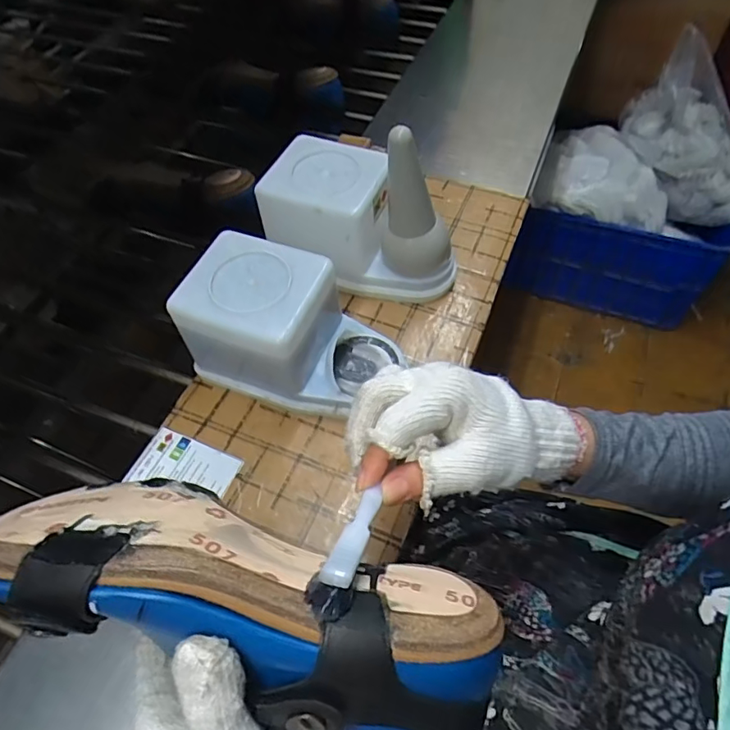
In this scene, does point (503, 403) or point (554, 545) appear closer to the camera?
point (503, 403)

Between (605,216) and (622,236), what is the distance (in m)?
0.07

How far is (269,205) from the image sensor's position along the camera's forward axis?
480 mm

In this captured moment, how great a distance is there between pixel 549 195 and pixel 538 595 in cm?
114.1

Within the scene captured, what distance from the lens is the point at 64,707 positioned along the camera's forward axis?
0.35 metres

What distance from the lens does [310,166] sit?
0.49 metres

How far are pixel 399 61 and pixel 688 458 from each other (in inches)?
33.50

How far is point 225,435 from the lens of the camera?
447 millimetres

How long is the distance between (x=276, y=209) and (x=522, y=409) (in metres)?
0.31

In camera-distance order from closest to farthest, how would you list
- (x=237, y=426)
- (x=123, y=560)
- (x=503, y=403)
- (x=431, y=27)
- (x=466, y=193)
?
(x=123, y=560)
(x=503, y=403)
(x=237, y=426)
(x=466, y=193)
(x=431, y=27)

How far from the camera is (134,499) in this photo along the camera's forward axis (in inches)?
9.76

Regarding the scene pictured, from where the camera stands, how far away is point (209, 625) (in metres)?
0.20

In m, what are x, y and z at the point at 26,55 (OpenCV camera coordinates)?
(-0.767, -0.702, 1.161)

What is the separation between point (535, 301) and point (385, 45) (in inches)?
35.14

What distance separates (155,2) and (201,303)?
1.00 meters

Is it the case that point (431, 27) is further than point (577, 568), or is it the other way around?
point (431, 27)

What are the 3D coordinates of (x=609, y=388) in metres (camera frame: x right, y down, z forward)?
(0.687, 0.065, 1.435)

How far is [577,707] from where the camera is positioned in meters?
0.30

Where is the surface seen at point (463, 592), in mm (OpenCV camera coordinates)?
(45, 106, 237)

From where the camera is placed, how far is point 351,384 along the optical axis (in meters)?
0.45

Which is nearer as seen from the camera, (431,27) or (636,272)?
(431,27)

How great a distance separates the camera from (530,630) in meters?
0.36

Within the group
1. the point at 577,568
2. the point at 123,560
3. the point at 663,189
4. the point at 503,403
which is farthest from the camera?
the point at 663,189
